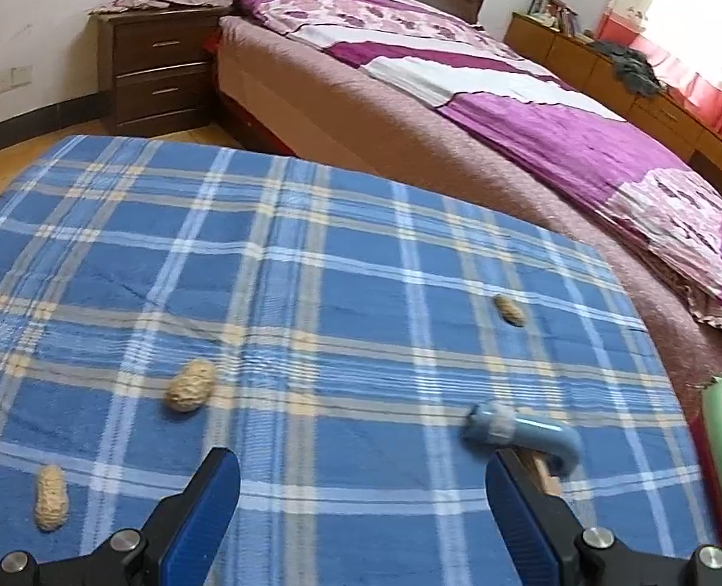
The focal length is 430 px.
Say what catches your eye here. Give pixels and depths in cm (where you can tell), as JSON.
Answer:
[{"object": "dark nightstand", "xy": [152, 68], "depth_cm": 124.5}, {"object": "purple quilt", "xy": [545, 122]}, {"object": "blue plaid cloth", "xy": [303, 247], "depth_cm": 27.5}]

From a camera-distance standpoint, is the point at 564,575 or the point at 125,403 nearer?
the point at 564,575

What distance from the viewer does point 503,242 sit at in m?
0.353

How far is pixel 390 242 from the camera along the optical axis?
0.306 meters

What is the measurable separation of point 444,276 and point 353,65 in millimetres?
979

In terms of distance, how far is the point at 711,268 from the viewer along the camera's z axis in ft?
1.887

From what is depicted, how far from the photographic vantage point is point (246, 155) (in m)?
0.345

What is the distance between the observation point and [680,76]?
2187mm

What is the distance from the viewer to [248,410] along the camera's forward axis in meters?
0.184

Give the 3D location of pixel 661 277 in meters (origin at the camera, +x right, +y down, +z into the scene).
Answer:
(0.538, -0.044, 0.623)

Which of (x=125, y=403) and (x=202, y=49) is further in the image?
(x=202, y=49)

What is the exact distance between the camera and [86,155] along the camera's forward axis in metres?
0.299

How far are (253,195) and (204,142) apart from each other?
4.463 ft

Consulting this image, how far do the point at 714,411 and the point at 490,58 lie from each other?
181.9 cm

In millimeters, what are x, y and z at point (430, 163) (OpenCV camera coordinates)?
(142, -272, 848)

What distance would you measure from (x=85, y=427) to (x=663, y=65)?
367.7cm

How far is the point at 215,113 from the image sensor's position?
1540 millimetres
